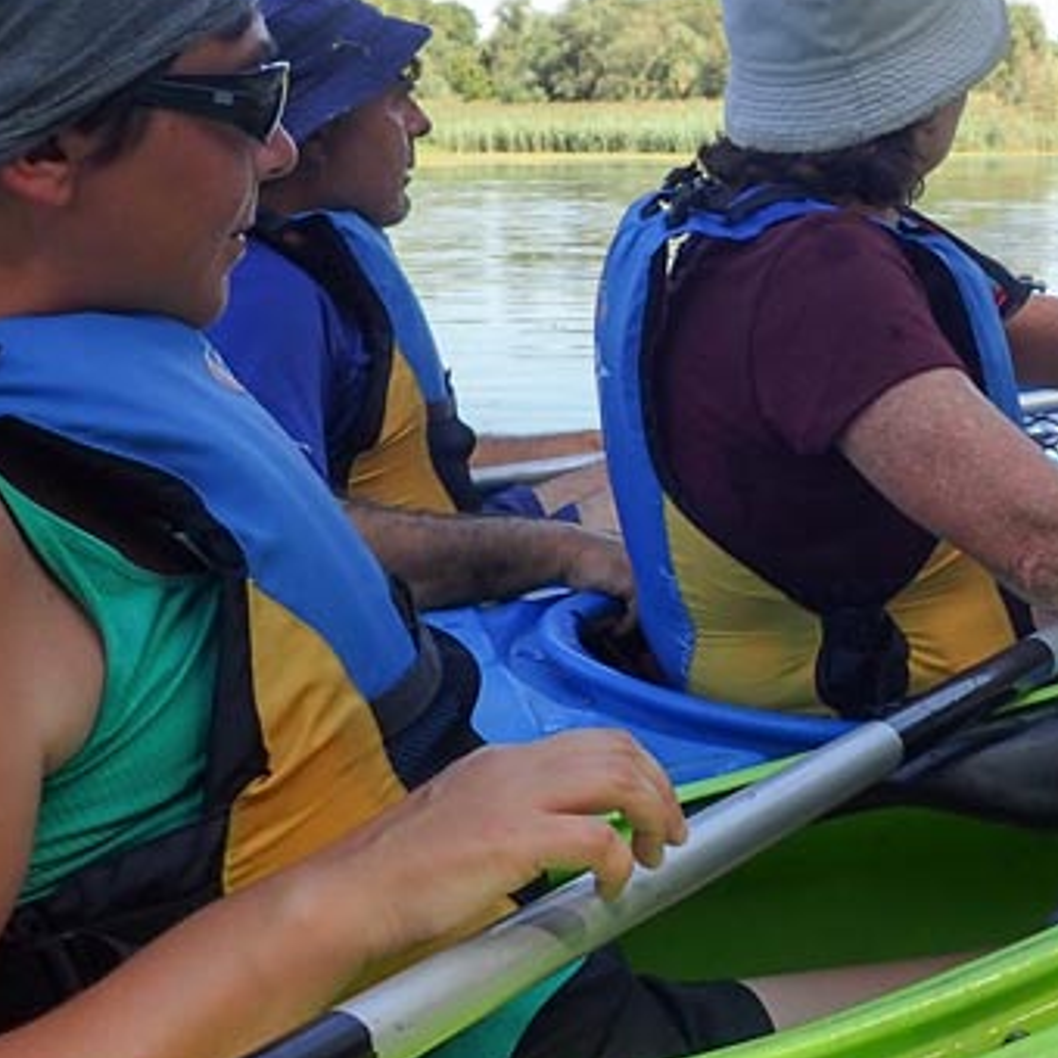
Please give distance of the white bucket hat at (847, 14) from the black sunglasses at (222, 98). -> They're about 2.6 feet apart.
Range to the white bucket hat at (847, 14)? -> I'd estimate 7.4 feet.
